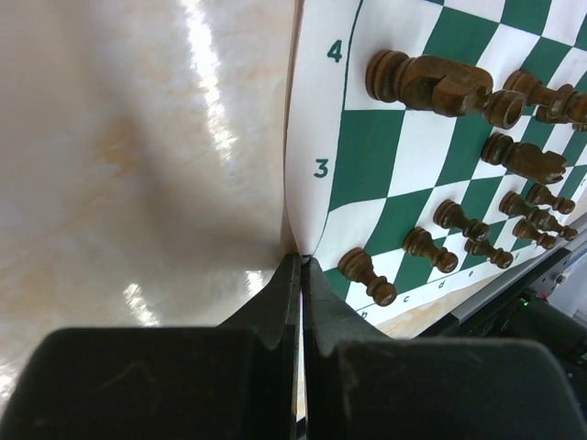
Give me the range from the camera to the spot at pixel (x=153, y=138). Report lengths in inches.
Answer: 3.7 in
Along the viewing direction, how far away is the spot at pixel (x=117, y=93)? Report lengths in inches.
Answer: 3.3 in
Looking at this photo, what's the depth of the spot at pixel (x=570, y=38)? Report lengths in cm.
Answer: 18.3 cm
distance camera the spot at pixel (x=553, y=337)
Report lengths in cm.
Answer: 31.0 cm
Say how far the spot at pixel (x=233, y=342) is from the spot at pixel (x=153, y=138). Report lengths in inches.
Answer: 3.0 in
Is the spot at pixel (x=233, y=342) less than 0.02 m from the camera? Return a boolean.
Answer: false
